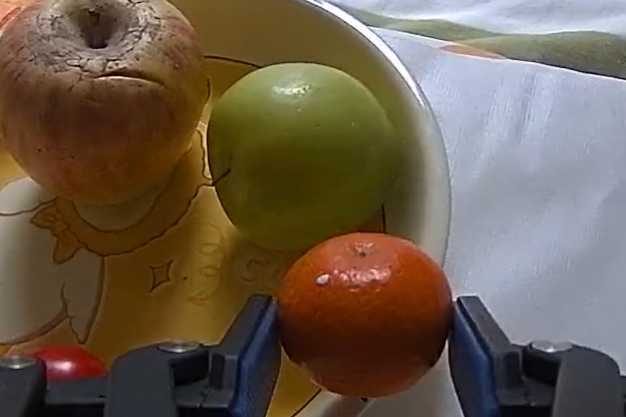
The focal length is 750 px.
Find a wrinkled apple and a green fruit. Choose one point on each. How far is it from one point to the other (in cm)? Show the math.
Wrinkled apple: pixel (98, 97), depth ≈ 20.3 cm
Green fruit: pixel (304, 152), depth ≈ 20.0 cm
Gap across the image ≈ 6.1 cm
Depth gap = 20.3 − 20.0 = 0.3 cm
Distance = √(gap across the image² + depth gap²) = √(6.1² + 0.3²) = 6.1 cm
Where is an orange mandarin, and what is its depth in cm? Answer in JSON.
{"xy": [364, 313], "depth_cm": 13.0}
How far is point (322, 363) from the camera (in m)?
0.13
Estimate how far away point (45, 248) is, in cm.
24.0
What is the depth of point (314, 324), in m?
0.13
